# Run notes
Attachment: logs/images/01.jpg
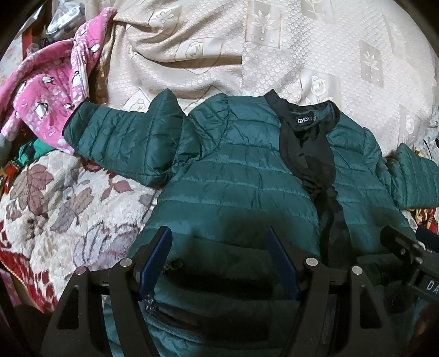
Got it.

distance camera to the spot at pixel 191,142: 265 millimetres
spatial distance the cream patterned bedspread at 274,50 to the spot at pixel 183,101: 248 millimetres
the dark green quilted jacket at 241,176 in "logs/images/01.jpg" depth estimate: 247 millimetres
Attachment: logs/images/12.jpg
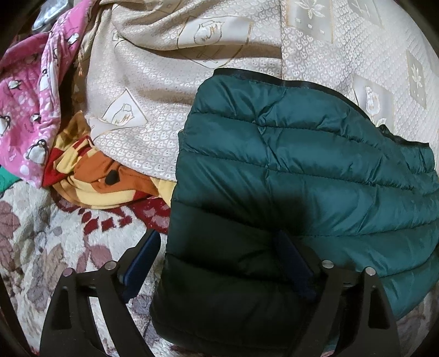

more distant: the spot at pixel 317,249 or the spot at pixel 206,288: the spot at pixel 317,249
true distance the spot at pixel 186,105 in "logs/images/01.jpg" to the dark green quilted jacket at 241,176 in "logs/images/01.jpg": 234 millimetres
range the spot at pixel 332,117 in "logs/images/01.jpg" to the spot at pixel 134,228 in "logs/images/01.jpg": 419 millimetres
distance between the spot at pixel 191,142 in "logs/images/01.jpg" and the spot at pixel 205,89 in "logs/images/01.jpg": 166 millimetres
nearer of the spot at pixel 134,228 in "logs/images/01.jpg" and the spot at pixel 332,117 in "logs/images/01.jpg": the spot at pixel 134,228 in "logs/images/01.jpg"
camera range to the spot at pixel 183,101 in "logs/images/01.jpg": 362 millimetres
